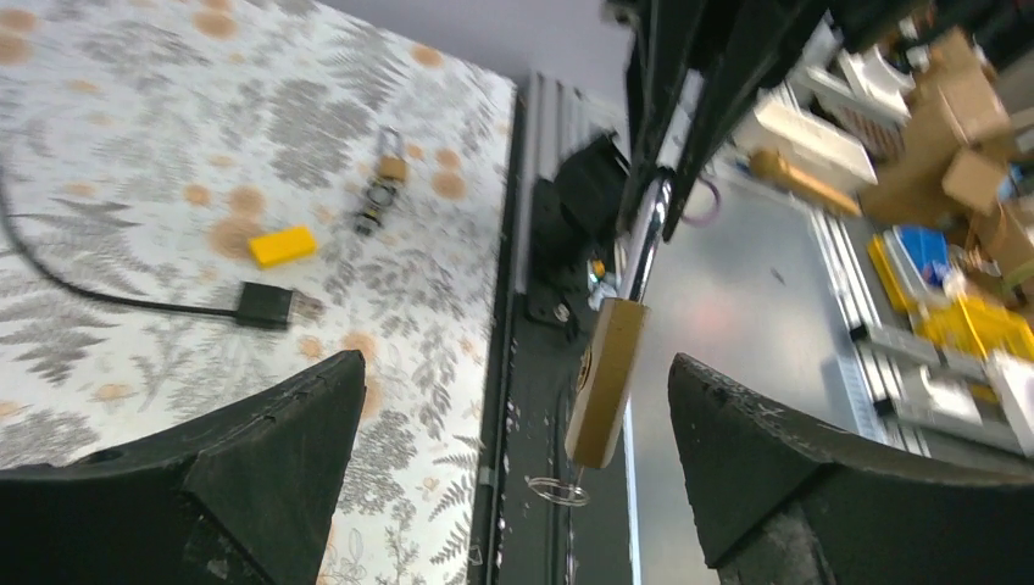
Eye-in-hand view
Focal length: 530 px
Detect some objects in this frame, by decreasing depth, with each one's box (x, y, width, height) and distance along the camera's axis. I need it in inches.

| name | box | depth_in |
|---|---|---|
| cardboard box | [941, 149, 69, 67] | 101.1 |
| cardboard box | [860, 68, 151, 161] | 100.2 |
| wooden handle tool | [749, 149, 113, 68] | 32.4 |
| small combination padlock | [356, 127, 51, 108] | 21.2 |
| yellow block | [249, 227, 68, 42] | 17.9 |
| black cable connector | [0, 167, 294, 163] | 16.1 |

